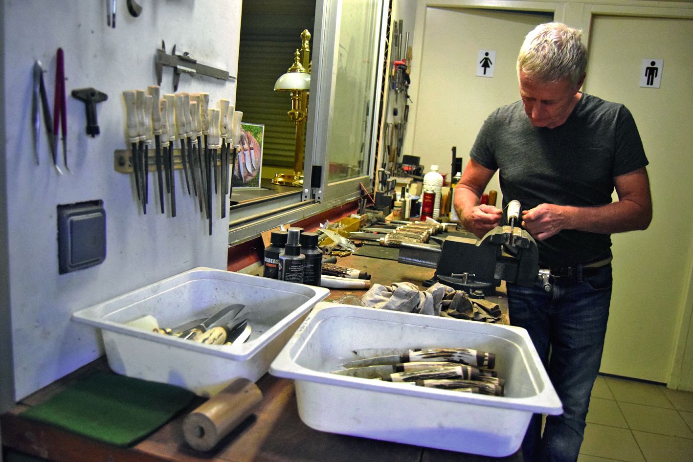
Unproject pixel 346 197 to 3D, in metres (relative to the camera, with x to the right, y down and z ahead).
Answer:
(0.00, -0.19, 2.85)

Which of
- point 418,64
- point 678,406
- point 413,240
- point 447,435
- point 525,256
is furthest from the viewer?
point 418,64

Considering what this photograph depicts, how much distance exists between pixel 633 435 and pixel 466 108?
257 cm

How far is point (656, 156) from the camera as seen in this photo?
375 cm

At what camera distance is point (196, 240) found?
125 centimetres

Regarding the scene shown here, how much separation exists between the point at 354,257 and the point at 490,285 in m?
0.65

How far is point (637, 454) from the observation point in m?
2.84

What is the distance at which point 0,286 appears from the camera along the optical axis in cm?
77

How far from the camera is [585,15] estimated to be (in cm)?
372

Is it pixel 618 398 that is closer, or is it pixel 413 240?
pixel 413 240

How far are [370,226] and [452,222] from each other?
0.67 metres

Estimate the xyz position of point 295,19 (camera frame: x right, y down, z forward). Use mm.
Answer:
(-396, -1648, 3984)

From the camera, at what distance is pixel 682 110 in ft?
12.1

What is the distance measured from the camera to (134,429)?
2.52 ft

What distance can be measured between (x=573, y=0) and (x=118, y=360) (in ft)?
13.0

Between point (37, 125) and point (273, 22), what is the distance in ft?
11.7

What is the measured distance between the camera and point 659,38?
12.2 ft

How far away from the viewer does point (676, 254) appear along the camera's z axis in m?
3.76

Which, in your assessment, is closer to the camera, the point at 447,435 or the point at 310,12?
the point at 447,435

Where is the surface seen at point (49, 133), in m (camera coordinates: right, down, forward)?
(-0.46, -0.15, 0.80)

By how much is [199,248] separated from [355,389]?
66cm

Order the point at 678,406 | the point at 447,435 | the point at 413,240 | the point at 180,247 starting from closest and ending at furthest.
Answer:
1. the point at 447,435
2. the point at 180,247
3. the point at 413,240
4. the point at 678,406

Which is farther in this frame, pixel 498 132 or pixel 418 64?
pixel 418 64
